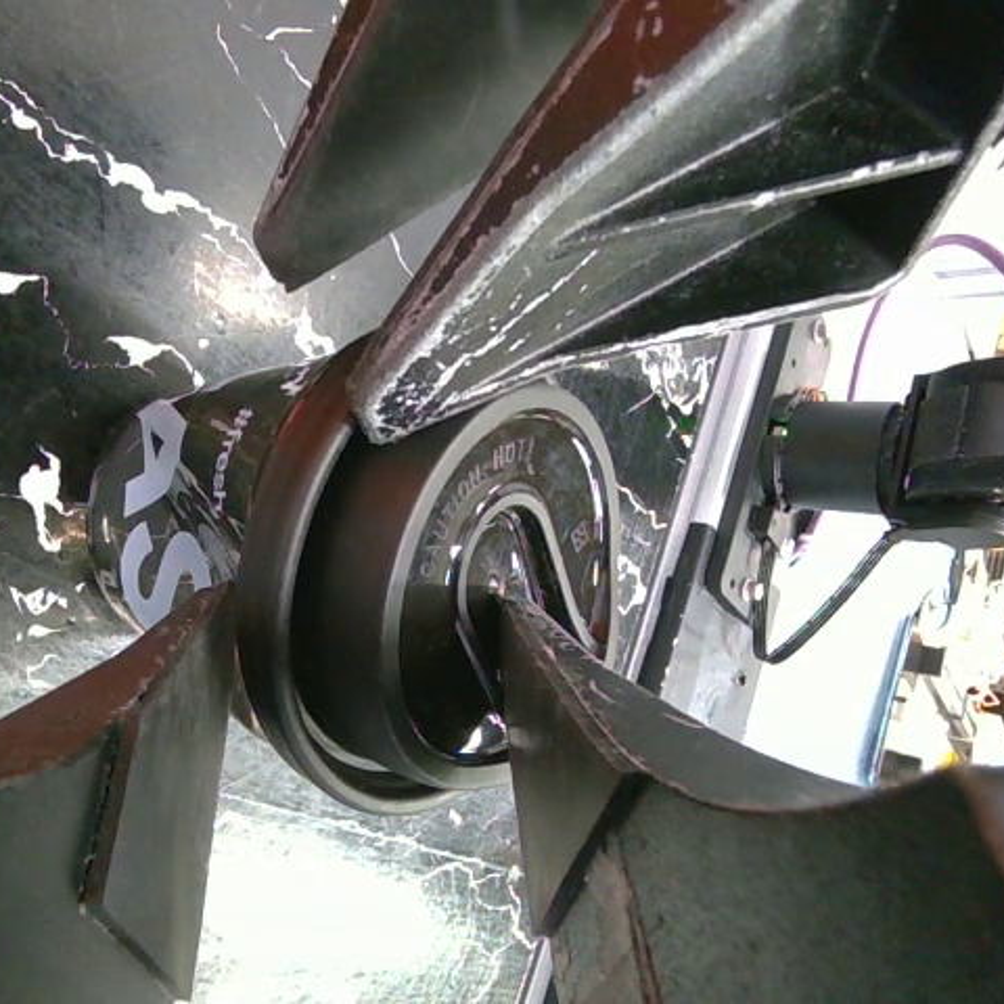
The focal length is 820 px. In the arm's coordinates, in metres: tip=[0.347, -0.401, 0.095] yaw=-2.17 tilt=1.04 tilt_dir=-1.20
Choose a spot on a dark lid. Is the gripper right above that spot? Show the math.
Dark lid: pixel (421, 607)
Spot straight below the gripper: (145, 564)
Offset right in the image ≈ -0.012 m (as if seen from straight overhead; perspective puts the point's pixel right of the landing spot)
Offset up in the image ≈ 0.007 m (as if seen from straight overhead; perspective puts the point's pixel below the landing spot)
Image right, in the arm's axes = (cos(yaw), sin(yaw)) = (cos(-2.17), sin(-2.17)) = (-0.564, -0.826)
Image up, in the arm's axes = (-sin(yaw), cos(yaw)) = (0.826, -0.564)
Move = offset right × image right + offset up × image up = -0.012 × (-0.564, -0.826) + 0.007 × (0.826, -0.564) = (0.013, 0.006) m
Target = tip + move = (0.347, -0.401) + (0.013, 0.006) = (0.360, -0.395) m
Distance to move = √(0.013² + 0.006²) = 0.014 m
Lined up (within 0.02 m)? 0.014 < 0.02, so yes
